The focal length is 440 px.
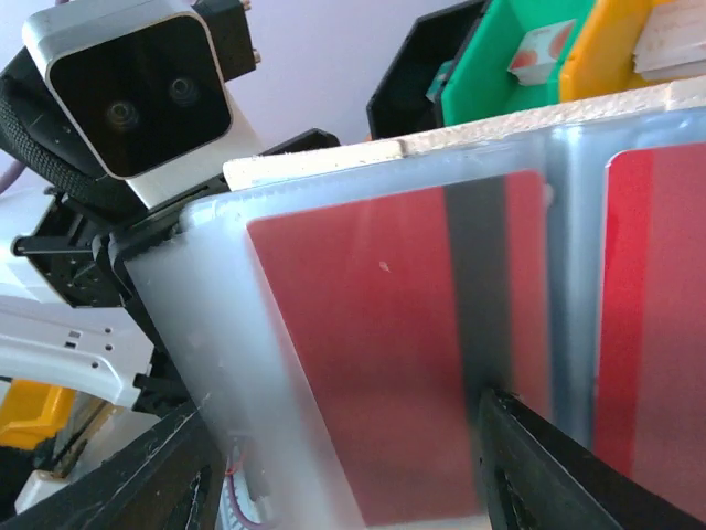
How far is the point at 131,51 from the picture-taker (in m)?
0.11

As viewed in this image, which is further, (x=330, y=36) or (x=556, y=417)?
(x=330, y=36)

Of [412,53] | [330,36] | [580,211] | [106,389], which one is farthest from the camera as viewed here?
[330,36]

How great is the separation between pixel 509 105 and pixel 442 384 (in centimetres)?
45.0

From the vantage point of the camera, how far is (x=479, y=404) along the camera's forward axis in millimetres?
89

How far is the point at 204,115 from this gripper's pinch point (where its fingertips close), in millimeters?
96

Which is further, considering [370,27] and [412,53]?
[370,27]

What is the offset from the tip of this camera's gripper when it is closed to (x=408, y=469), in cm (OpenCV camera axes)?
(1.3, 1.3, 0.2)

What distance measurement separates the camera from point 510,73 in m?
0.46

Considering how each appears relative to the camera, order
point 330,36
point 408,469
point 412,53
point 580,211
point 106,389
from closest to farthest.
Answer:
point 580,211 → point 408,469 → point 106,389 → point 412,53 → point 330,36

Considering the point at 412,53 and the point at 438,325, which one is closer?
the point at 438,325

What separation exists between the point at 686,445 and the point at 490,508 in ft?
0.14

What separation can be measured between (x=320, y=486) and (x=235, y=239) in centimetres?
6.5

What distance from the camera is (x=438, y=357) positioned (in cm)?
8.5

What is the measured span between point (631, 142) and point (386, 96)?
0.49m

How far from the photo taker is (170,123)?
0.411ft

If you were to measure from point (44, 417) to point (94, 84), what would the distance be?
84.5 centimetres

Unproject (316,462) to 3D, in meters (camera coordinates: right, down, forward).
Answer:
(-0.008, 0.047, 0.100)

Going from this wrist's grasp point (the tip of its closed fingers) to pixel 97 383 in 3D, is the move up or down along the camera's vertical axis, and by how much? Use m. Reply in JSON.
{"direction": "down", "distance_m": 0.073}

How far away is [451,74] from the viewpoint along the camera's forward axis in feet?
1.41

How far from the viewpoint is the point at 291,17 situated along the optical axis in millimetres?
596

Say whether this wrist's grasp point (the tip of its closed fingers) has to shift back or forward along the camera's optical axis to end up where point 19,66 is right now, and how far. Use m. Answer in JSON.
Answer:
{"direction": "forward", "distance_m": 0.069}

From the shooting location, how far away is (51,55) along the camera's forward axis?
10.1cm

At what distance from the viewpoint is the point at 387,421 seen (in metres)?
0.09

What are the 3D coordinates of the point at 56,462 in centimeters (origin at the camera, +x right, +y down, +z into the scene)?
(-58.4, 39.9, 85.5)

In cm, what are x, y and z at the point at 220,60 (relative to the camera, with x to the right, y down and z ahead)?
(-3.9, -6.0, 12.9)

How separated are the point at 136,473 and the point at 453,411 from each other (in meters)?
0.06
